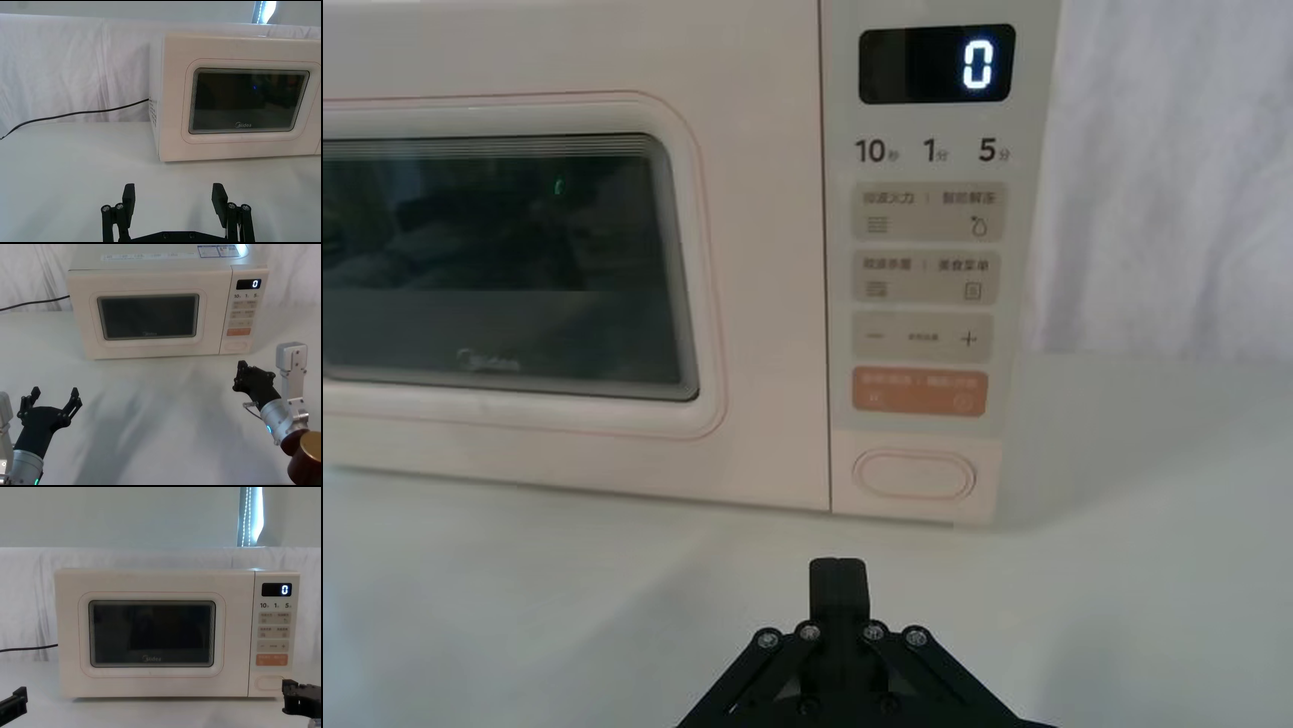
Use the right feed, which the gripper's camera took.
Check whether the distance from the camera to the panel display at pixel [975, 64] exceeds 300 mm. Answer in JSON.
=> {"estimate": false}
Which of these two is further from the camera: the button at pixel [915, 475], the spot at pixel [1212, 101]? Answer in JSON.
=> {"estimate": "spot at pixel [1212, 101]"}
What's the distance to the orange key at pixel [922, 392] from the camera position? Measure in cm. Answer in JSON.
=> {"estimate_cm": 26.4}
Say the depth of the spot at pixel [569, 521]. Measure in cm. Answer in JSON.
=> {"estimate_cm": 32.3}
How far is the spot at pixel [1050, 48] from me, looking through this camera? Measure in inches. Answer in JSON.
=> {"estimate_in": 7.8}
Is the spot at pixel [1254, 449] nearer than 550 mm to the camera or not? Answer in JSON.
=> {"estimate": true}
